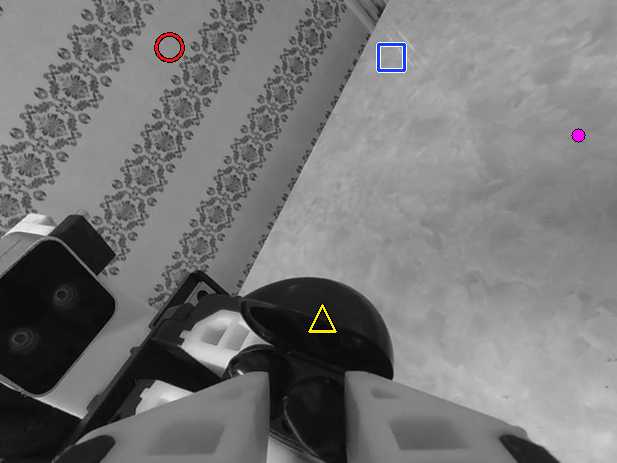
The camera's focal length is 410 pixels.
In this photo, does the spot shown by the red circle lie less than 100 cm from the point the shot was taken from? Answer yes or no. yes
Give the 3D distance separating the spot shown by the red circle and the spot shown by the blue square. approximately 34.2 cm
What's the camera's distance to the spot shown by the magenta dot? approximately 38.9 cm
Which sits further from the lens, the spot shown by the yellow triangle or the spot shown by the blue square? the spot shown by the blue square
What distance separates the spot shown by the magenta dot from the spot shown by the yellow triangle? approximately 40.0 cm
